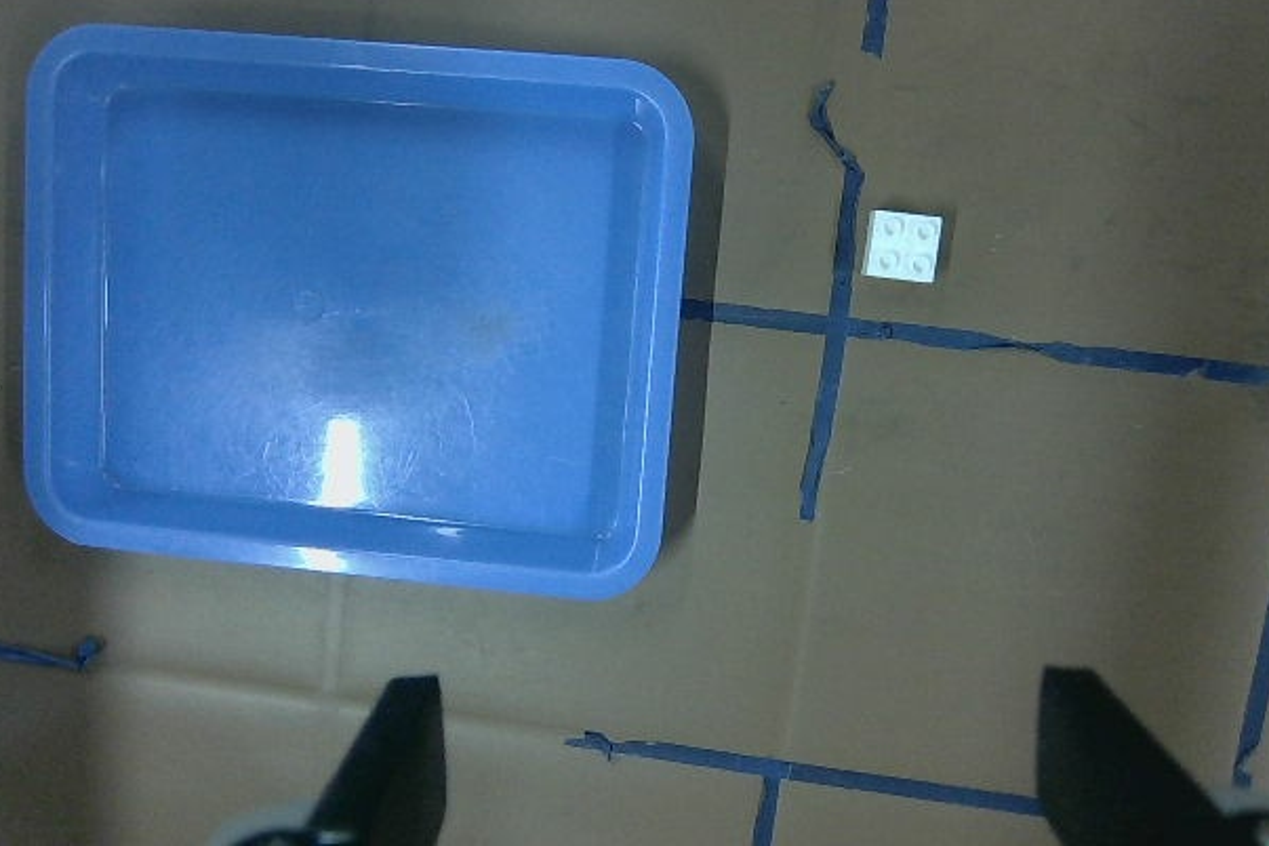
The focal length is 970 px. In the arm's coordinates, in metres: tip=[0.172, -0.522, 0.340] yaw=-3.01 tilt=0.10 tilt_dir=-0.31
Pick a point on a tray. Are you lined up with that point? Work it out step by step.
Tray: pixel (365, 297)
Where the gripper would land: (748, 418)
Error right in the image ≈ -0.199 m
Error up in the image ≈ 0.066 m
Image right, in the arm's axes = (cos(yaw), sin(yaw)) = (cos(-3.01), sin(-3.01)) = (-0.991, -0.131)
Image up, in the arm's axes = (-sin(yaw), cos(yaw)) = (0.131, -0.991)
Move = error right × image right + error up × image up = -0.199 × (-0.991, -0.131) + 0.066 × (0.131, -0.991) = (0.206, -0.039) m
Target = tip + move = (0.172, -0.522) + (0.206, -0.039) = (0.378, -0.561) m
Distance to move = √(0.206² + (-0.039)²) = 0.210 m
Lined up (within 0.02 m)? 0.210 ≥ 0.02, so no
